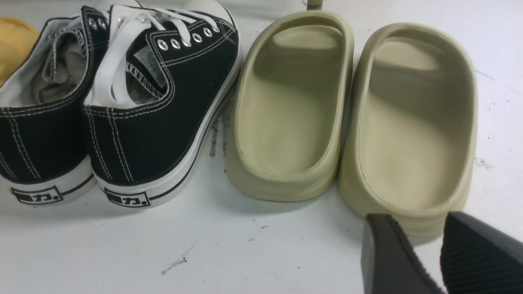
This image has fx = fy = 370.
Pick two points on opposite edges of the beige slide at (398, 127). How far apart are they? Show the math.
Physical size ≈ 10.5 cm
Endpoints: (350, 120), (476, 139)
Size in the image = √((476 - 350)² + (139 - 120)²) = 127 px
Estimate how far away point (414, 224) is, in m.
0.287
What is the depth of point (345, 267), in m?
0.295
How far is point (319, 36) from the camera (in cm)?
39.4
